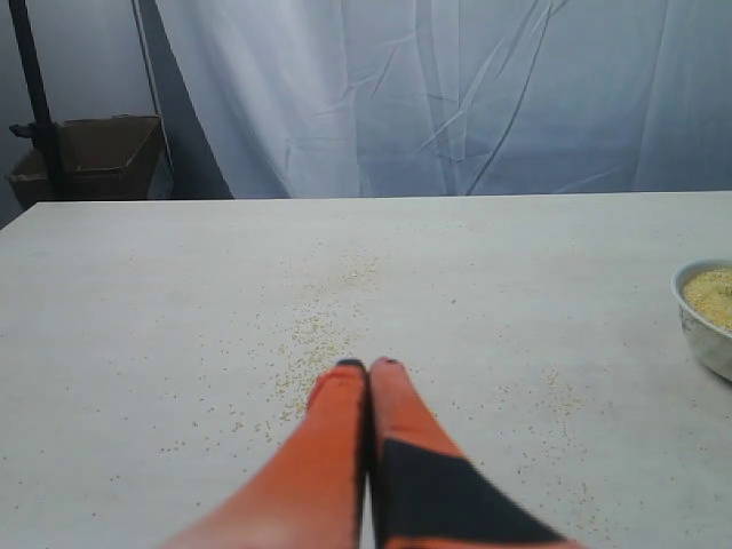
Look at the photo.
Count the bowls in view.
There is one bowl in view, partly cut off at the right edge.
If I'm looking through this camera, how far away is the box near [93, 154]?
1008 mm
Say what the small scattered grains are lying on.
The small grains are lying on the white tabletop.
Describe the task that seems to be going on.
The robot seems to be moving or cleaning up small yellowish grains on a table.
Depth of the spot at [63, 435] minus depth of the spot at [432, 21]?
-385 mm
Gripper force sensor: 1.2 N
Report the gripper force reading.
1.2 N
